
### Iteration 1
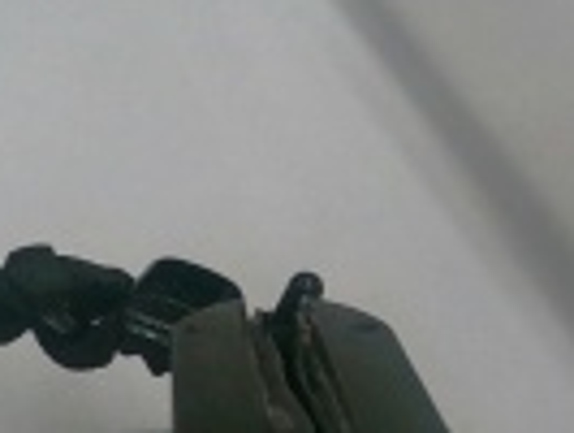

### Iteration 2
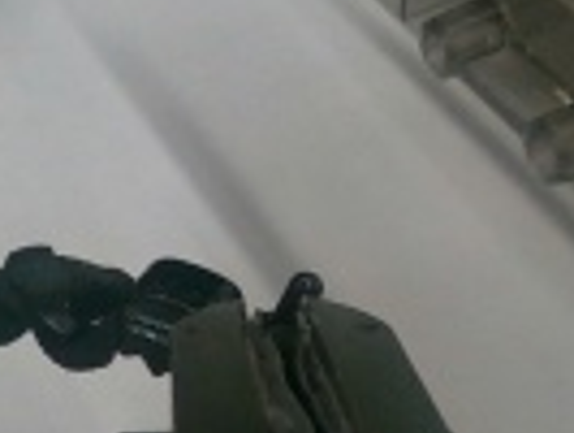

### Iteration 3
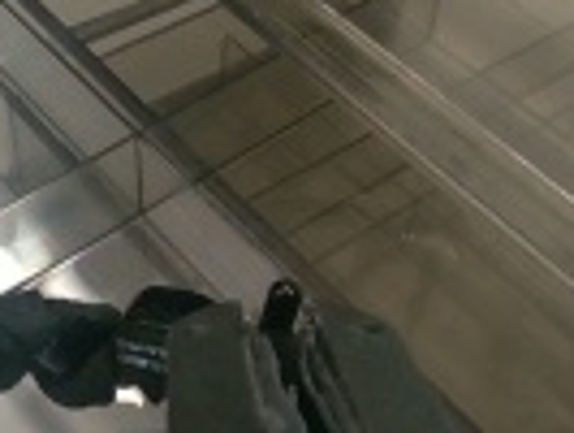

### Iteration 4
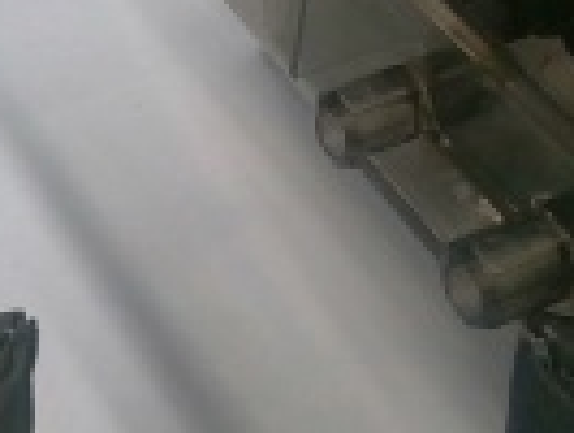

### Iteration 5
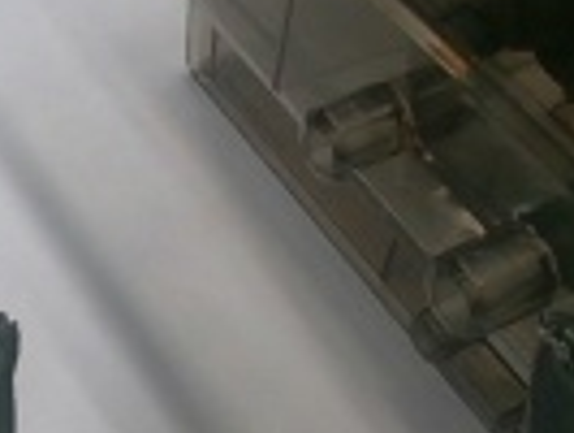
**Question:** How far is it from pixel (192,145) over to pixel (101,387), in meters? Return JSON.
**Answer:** {"answer_m": 0.072}

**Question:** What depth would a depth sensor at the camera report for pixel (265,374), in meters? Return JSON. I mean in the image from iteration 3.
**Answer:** {"answer_m": 0.092}

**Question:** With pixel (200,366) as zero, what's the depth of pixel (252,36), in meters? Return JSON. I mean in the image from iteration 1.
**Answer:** {"answer_m": 0.119}

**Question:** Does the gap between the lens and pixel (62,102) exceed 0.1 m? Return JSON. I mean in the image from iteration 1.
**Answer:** {"answer": true}

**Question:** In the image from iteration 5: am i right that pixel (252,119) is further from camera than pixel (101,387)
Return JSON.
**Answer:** {"answer": true}

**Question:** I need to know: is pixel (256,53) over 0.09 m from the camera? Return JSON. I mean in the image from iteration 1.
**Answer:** {"answer": true}

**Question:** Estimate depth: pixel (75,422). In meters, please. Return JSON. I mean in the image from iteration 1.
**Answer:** {"answer_m": 0.152}

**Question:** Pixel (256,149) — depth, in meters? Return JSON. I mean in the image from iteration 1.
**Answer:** {"answer_m": 0.191}

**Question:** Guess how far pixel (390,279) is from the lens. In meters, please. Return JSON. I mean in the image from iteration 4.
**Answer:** {"answer_m": 0.210}

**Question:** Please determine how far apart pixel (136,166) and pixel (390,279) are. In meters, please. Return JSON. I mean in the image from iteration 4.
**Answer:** {"answer_m": 0.066}

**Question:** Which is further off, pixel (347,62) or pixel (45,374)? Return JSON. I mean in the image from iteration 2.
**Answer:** {"answer": "pixel (347,62)"}

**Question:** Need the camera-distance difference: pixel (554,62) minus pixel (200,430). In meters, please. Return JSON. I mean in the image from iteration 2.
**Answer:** {"answer_m": 0.060}

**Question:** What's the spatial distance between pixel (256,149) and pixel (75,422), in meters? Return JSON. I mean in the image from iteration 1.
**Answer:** {"answer_m": 0.067}

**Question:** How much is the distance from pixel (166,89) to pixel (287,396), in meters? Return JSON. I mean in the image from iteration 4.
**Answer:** {"answer_m": 0.093}

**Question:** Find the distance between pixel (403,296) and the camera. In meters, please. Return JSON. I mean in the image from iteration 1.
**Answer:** {"answer_m": 0.171}

